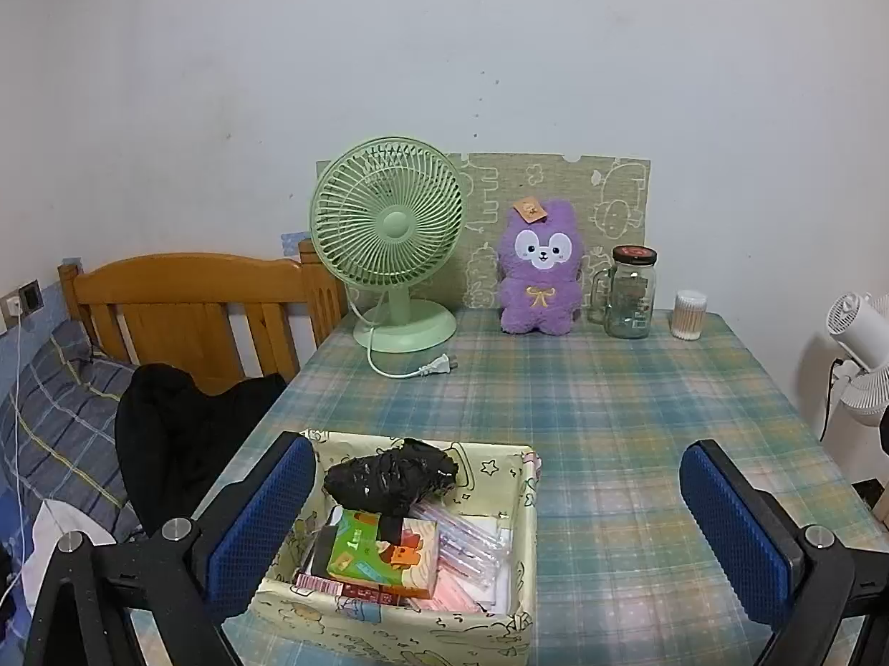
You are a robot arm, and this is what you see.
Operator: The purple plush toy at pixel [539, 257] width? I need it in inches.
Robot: 4.9 in
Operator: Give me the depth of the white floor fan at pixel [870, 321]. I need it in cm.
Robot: 58.8 cm
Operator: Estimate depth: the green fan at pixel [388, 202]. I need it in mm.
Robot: 545 mm
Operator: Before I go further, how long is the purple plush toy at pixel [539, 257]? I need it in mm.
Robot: 178 mm
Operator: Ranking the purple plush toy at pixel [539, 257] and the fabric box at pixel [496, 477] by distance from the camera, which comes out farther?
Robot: the purple plush toy
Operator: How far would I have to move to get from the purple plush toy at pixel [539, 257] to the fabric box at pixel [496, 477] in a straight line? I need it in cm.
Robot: 42.2 cm
